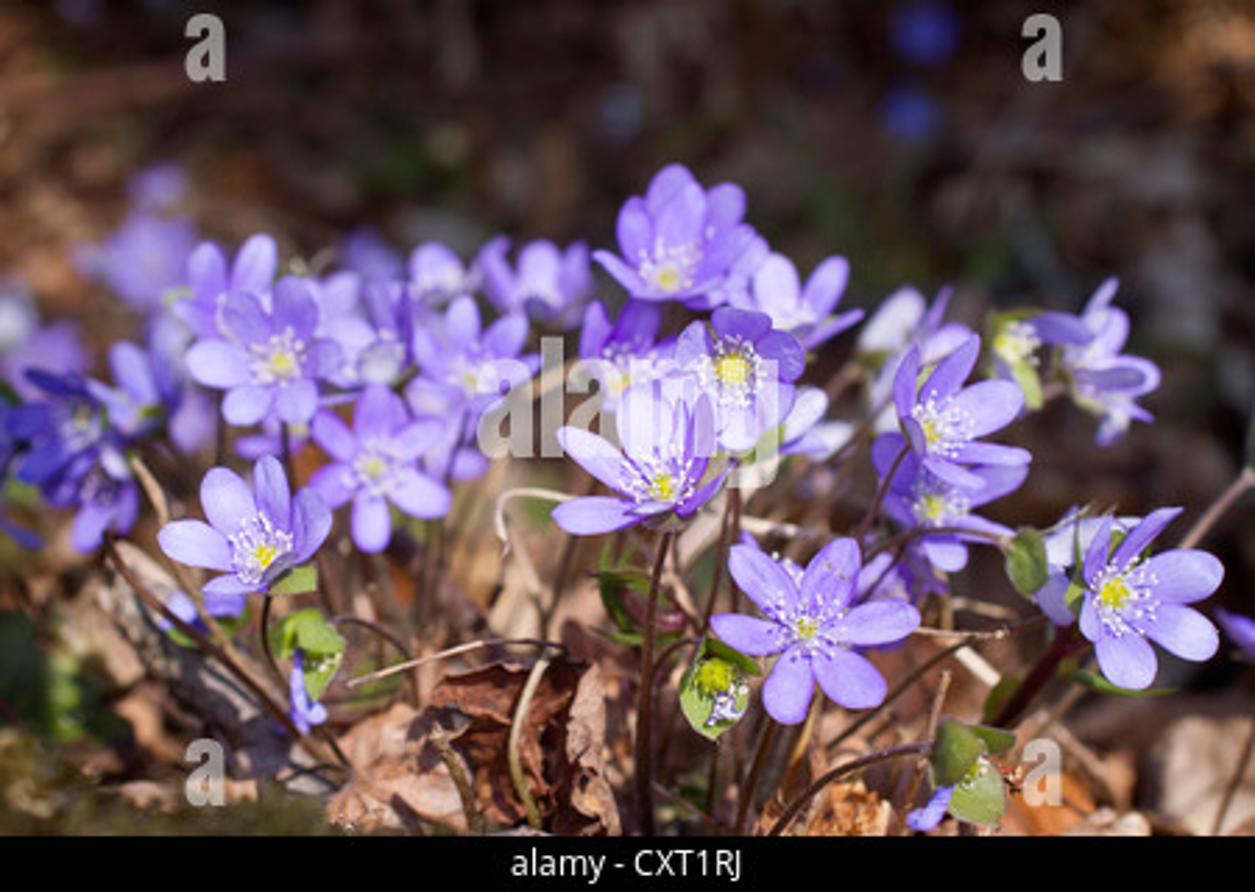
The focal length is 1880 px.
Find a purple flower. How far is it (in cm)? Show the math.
Position in the image: (812, 628)
Endpoints: (729, 564), (885, 687)
Span in the image = √((885 - 729)² + (687 - 564)²) = 199 px
True span ≈ 2.9 cm
Distance = focal length × true span / span in the image = 1880 × 2.9 / 199 = 27.4 cm
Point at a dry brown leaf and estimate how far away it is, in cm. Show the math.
Position in the image: (483, 754)
Endpoints: (333, 798), (603, 737)
Span in the image = √((603 - 333)² + (798 - 737)²) = 277 px
True span ≈ 4.6 cm
Distance = focal length × true span / span in the image = 1880 × 4.6 / 277 = 31.2 cm
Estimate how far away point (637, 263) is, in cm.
30.9
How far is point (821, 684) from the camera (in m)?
0.270
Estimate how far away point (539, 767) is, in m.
0.311
